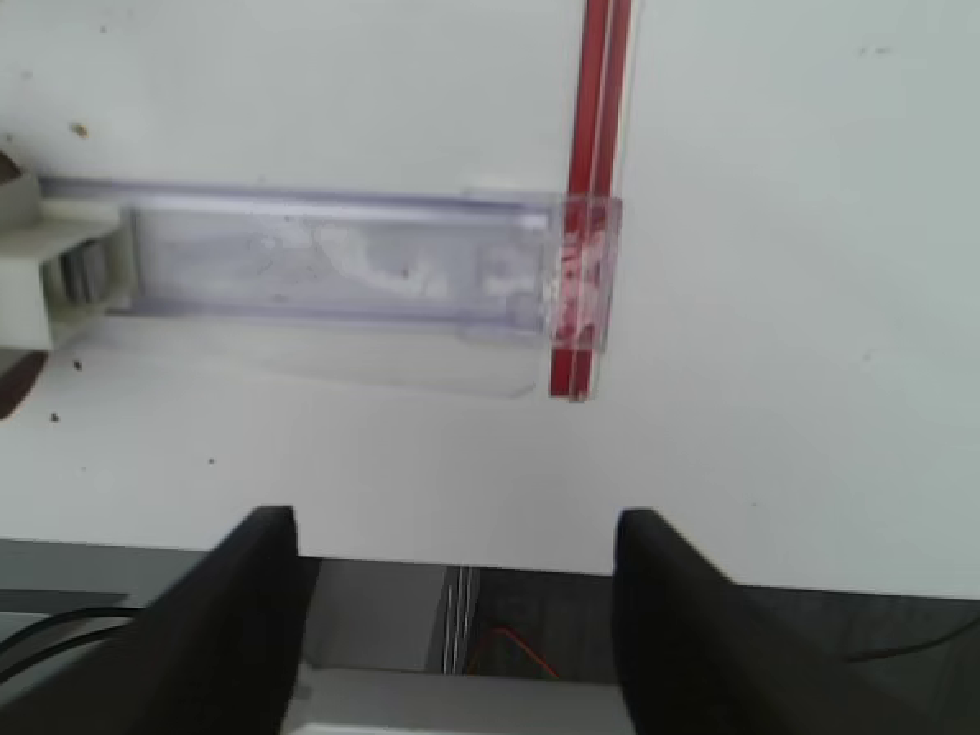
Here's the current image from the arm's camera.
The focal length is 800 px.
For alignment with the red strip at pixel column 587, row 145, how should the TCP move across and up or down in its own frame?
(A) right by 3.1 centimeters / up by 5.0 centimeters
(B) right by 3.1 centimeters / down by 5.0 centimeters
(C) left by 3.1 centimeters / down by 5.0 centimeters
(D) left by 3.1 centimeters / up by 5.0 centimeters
(A)
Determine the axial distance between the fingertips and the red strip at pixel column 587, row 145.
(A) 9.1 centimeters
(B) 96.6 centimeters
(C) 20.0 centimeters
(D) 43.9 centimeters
(A)
